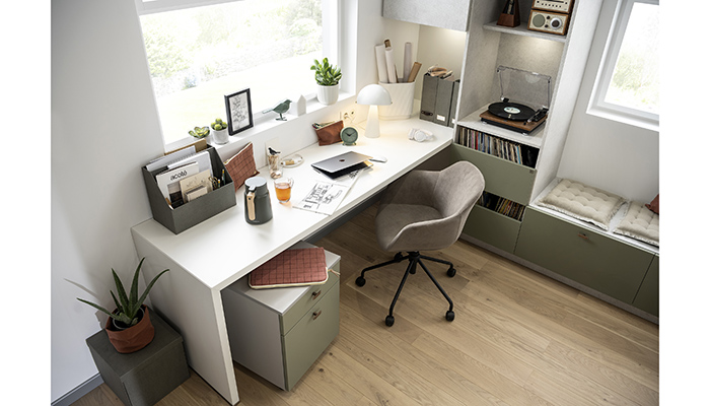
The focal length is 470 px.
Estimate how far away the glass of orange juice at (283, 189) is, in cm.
228.7
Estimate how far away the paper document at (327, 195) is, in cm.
239.6
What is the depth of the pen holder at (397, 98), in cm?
320.3
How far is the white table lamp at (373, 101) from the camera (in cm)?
277.9
